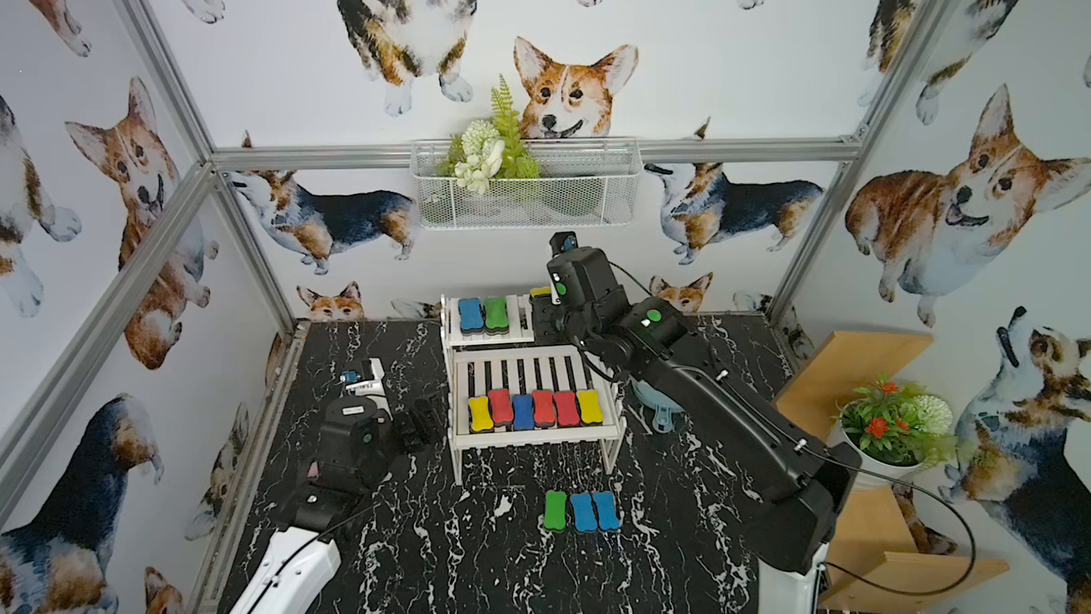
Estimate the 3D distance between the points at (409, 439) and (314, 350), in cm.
60.4
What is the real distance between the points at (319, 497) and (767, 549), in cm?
47.4
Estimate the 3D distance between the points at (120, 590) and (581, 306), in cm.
73.3
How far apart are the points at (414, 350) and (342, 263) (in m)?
0.25
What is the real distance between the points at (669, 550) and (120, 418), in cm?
87.4
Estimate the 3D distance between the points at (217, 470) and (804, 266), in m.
1.29
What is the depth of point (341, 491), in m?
0.57
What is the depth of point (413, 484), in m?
0.97
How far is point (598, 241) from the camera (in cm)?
112.8
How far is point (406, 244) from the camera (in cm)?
112.4
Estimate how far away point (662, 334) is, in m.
0.55
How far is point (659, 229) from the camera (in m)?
1.11
